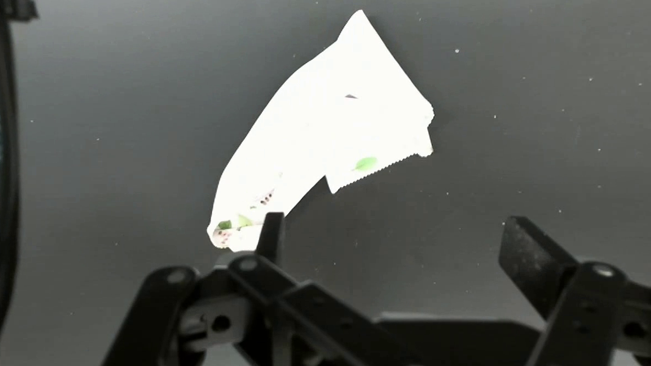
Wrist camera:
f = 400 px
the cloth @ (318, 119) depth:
32.7 centimetres
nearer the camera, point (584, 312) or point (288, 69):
Point (584, 312)
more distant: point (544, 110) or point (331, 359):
Point (544, 110)
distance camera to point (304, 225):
36.9 centimetres
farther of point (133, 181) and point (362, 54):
Point (133, 181)
